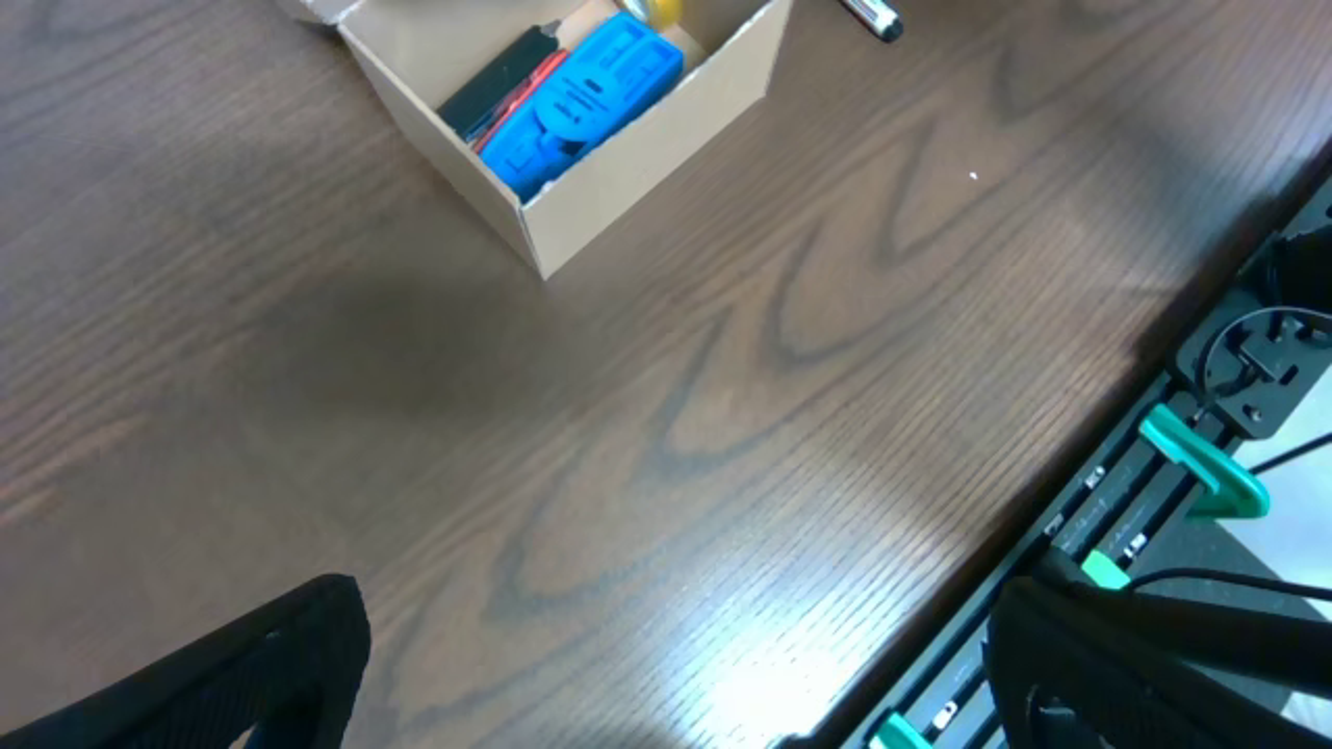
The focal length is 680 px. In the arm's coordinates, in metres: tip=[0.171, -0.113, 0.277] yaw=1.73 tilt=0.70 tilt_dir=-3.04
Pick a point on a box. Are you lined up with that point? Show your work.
Box: at (423, 42)
Spot straight below the gripper: (640, 561)
Gap right in the image: about -0.128 m
Gap up in the image: about 0.280 m
Image right, in the arm's axes = (cos(yaw), sin(yaw)) = (cos(1.73), sin(1.73)) = (-0.159, 0.987)
Image up, in the arm's axes = (-sin(yaw), cos(yaw)) = (-0.987, -0.159)
Move = gap right * image right + gap up * image up = -0.128 * (-0.159, 0.987) + 0.280 * (-0.987, -0.159) = (-0.256, -0.171) m
New position = tip + move = (0.171, -0.113) + (-0.256, -0.171) = (-0.085, -0.284) m
Length of the move = sqrt((-0.256)^2 + (-0.171)^2) = 0.308 m
Lined up (within 0.02 m)? 0.308 >= 0.02, so no
